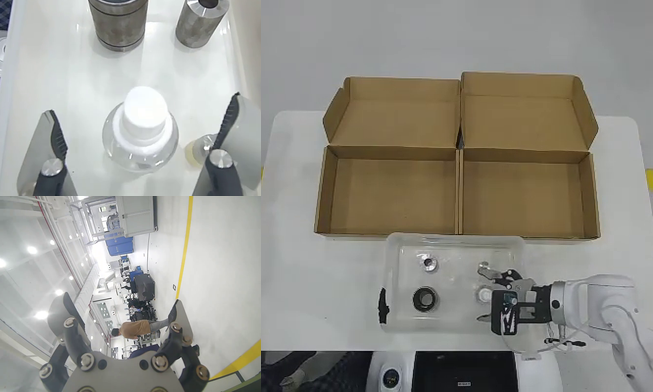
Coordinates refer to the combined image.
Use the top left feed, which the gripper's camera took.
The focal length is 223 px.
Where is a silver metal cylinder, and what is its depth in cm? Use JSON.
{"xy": [203, 15], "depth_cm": 18.5}
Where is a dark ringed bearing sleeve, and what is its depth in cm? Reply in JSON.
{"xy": [116, 5], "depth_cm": 16.3}
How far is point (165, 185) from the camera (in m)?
0.20
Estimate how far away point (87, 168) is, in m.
0.20
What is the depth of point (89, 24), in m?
0.24
